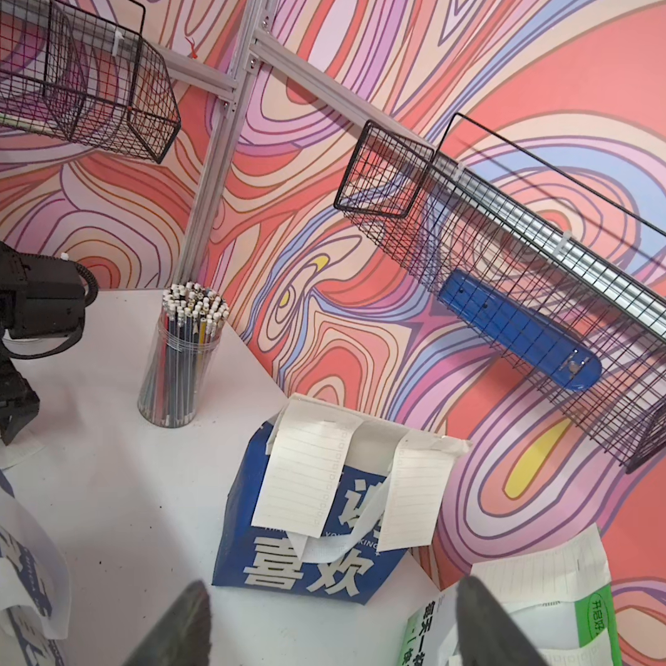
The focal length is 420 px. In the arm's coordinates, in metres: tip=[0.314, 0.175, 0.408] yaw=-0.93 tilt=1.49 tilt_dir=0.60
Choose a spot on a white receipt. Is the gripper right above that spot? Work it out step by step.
White receipt: pixel (314, 435)
Spot straight below the gripper: below the image
Offset right in the image ≈ 0.054 m
Offset up in the image ≈ 0.242 m
Image right, in the arm's axes = (cos(yaw), sin(yaw)) = (cos(-0.93), sin(-0.93)) = (0.598, -0.802)
Image up, in the arm's axes = (-sin(yaw), cos(yaw)) = (0.802, 0.598)
Move = offset right × image right + offset up × image up = 0.054 × (0.598, -0.802) + 0.242 × (0.802, 0.598) = (0.226, 0.101) m
New position = tip + move = (0.314, 0.175) + (0.226, 0.101) = (0.540, 0.276) m
Length of the move = √(0.226² + 0.101²) = 0.248 m
Lined up (within 0.02 m)? 0.248 ≥ 0.02, so no
